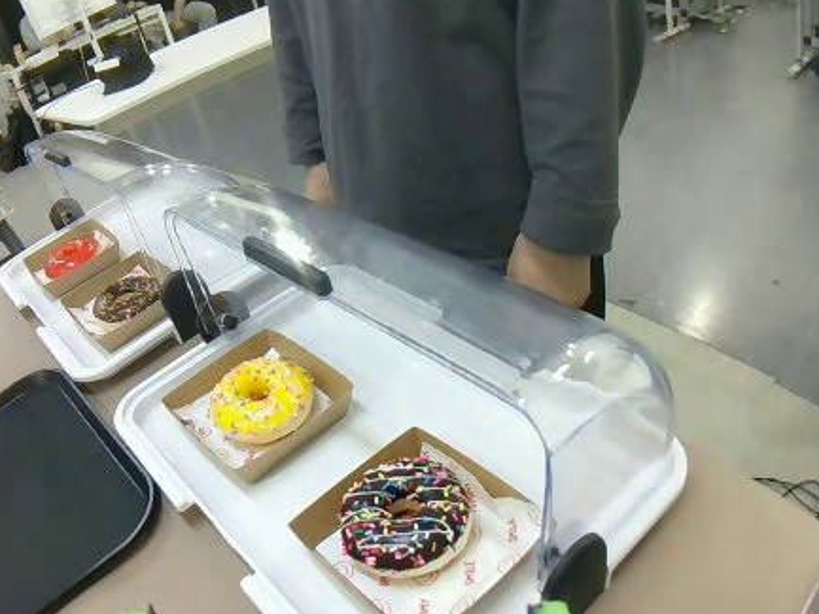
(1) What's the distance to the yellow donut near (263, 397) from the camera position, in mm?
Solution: Around 603 mm.
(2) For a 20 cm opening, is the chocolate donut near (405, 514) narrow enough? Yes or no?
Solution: Yes.
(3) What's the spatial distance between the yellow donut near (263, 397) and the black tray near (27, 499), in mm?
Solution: Around 264 mm.
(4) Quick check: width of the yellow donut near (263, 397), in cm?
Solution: Around 9.1 cm.
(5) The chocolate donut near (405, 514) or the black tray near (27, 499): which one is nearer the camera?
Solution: The chocolate donut.
